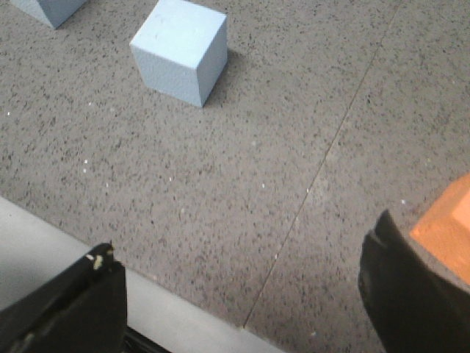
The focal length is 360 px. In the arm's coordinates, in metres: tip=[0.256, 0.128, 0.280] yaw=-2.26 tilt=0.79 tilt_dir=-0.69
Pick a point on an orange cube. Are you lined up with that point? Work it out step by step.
Orange cube: at (443, 229)
Spot straight below the gripper: (241, 305)
Error right in the picture: about 0.141 m
Error up in the picture: about 0.045 m
Picture right, in the arm's axes = (cos(yaw), sin(yaw)) = (cos(-2.26), sin(-2.26)) = (-0.636, -0.772)
Picture up, in the arm's axes = (-sin(yaw), cos(yaw)) = (0.772, -0.636)
Move = error right * picture right + error up * picture up = 0.141 * (-0.636, -0.772) + 0.045 * (0.772, -0.636) = (-0.055, -0.137) m
Target = tip + move = (0.256, 0.128) + (-0.055, -0.137) = (0.201, -0.009) m
Distance to move = sqrt((-0.055)^2 + (-0.137)^2) = 0.148 m
Lined up (within 0.02 m)? 0.148 >= 0.02, so no
